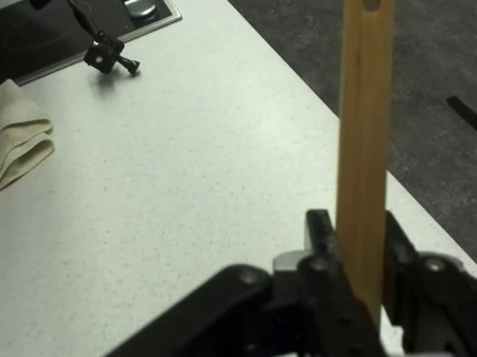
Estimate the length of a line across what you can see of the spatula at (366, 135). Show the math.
Physical size ≈ 1.4 cm
Edge pixels: (339, 134), (388, 136)
Size in the image = √((388 − 339)² + (136 − 134)²) = 49 px
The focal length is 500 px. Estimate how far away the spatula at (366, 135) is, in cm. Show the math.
Depth = focal length × physical size ÷ size in the image = 500 × 1.4 ÷ 49 = 14.3 cm
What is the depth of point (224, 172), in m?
0.454
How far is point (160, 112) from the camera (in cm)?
54.5
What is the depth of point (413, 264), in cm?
12.8
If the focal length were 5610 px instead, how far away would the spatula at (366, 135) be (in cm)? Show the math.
Depth = focal length × physical size ÷ size in the image = 5610 × 1.4 ÷ 49 = 160.3 cm
